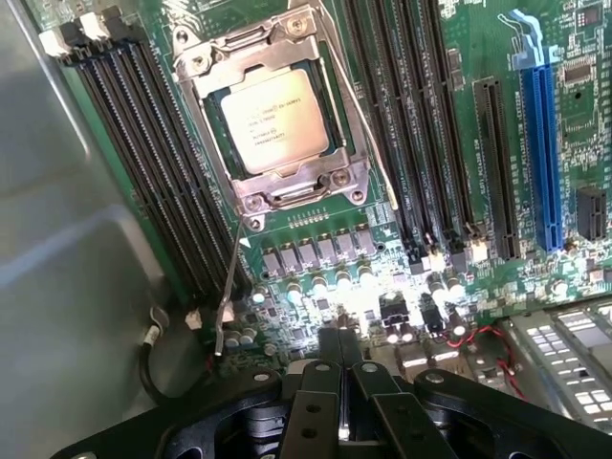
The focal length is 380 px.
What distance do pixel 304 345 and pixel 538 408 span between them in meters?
0.16

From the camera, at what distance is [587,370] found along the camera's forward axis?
17.2 cm

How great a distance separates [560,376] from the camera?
17.4 cm

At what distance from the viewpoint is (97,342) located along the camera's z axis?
16.5cm

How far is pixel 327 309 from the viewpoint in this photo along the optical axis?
22.1 centimetres

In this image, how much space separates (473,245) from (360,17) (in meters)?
0.12

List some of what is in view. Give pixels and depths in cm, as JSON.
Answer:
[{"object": "cpu", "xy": [274, 119], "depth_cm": 17.1}]

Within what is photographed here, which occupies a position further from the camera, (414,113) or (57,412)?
(414,113)

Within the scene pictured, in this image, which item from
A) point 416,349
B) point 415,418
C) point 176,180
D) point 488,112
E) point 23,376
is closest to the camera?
point 415,418

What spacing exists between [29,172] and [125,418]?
114 millimetres

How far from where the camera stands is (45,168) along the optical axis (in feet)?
0.52

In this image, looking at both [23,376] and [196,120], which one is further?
[196,120]

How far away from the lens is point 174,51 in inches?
6.66

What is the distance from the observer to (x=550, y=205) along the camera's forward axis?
0.580 ft

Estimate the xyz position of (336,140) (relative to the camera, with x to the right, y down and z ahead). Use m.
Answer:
(0.015, -0.045, 0.179)

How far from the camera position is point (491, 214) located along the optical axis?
190mm

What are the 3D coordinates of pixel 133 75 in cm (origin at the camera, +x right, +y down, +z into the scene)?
(-7.9, -7.3, 17.0)

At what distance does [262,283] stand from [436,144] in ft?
0.39
